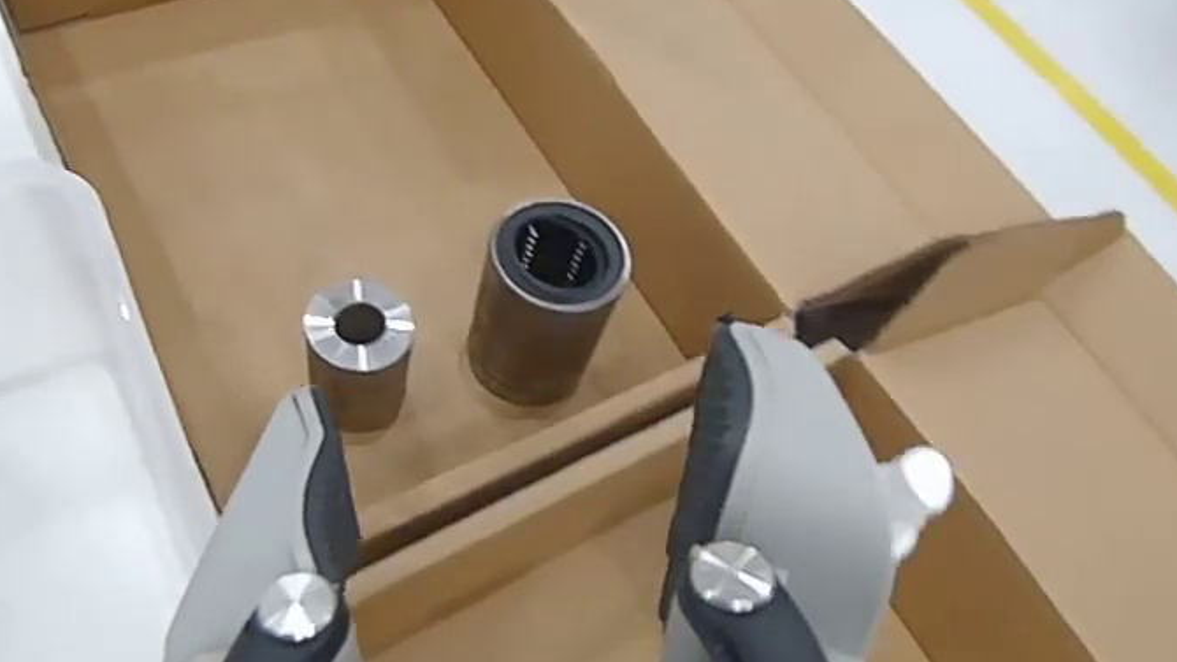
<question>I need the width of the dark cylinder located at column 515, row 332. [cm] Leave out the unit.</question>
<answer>4.8</answer>
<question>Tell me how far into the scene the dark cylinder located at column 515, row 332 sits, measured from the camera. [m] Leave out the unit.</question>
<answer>0.311</answer>
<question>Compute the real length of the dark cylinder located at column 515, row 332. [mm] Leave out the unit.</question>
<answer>83</answer>
